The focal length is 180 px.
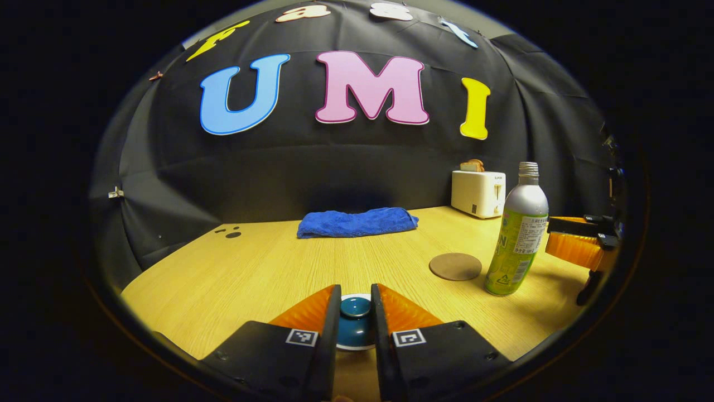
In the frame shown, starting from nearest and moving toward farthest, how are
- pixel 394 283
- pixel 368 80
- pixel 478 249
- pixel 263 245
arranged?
pixel 394 283
pixel 478 249
pixel 263 245
pixel 368 80

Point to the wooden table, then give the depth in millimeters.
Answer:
(268, 273), 283 millimeters

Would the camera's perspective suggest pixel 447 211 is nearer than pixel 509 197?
No

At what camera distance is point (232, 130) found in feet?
1.453

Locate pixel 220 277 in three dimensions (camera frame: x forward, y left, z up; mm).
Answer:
(239, 270, -158)

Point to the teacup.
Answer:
(353, 345)

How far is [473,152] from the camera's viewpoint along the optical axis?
62.0 centimetres

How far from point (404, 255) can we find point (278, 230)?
41.5 centimetres

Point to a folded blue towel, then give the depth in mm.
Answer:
[357,223], 539 mm

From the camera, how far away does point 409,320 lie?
8.2 centimetres

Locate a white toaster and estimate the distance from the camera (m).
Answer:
(478, 192), 0.538 m

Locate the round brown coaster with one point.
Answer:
[454, 266]

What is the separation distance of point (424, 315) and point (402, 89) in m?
0.692

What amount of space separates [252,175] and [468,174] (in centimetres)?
77.8

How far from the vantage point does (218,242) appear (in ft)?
1.396

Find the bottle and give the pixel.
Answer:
(521, 234)

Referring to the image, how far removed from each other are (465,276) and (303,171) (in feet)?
1.816

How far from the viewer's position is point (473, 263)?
0.875 ft

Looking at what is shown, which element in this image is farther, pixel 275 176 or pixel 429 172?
pixel 429 172

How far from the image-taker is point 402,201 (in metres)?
0.671

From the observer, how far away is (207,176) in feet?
1.616

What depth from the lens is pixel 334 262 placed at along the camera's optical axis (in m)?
0.336

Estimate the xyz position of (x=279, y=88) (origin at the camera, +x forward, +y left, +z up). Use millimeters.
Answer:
(433, 274, 443)
